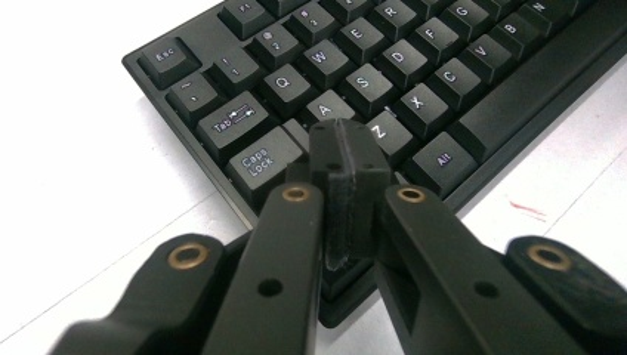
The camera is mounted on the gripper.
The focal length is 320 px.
After a pan to centre the key @ column 169, row 62 that stops halfway, on which side of centre does the key @ column 169, row 62 remain, right or left?
a: right
b: left
=> b
Pulling the black keyboard @ column 457, row 73 to centre it in the picture: is the trailing edge its left or right side?
a: left
b: right
=> b
Compared with the spot now at the image centre, does the black keyboard @ column 457, row 73 slip out of the picture earlier or later when the camera turns right?
a: later
b: earlier
=> a
If the arm reached for the image centre instead of the key @ column 169, row 62, which way would it need to shift to reach the key @ column 169, row 62, right or left?
a: right
b: left
=> b
